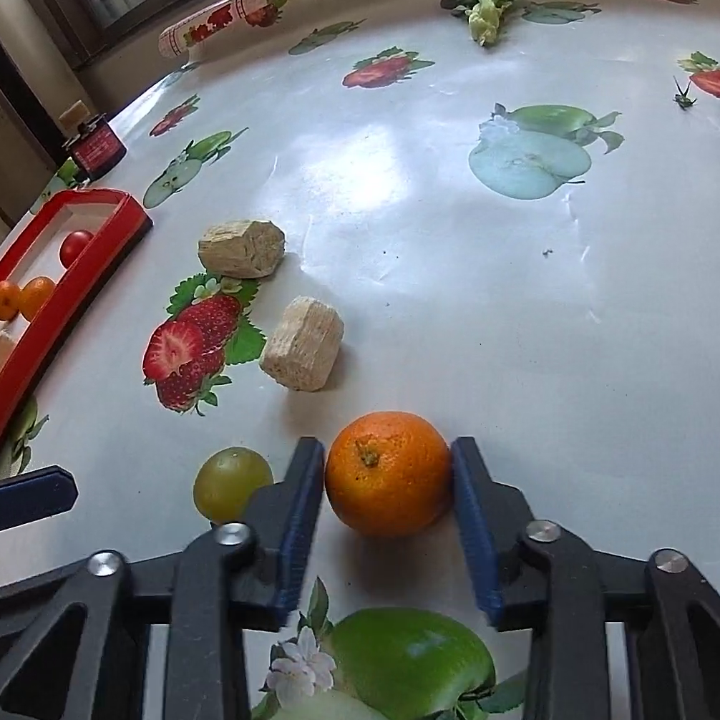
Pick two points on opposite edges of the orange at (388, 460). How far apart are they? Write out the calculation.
Actual size ≈ 3.4 cm
Edges: (388, 411), (388, 536)
Apparent size = 536 - 411 = 125 px
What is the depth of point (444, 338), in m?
0.154
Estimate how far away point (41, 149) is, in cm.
142.0
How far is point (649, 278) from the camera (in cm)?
14.1
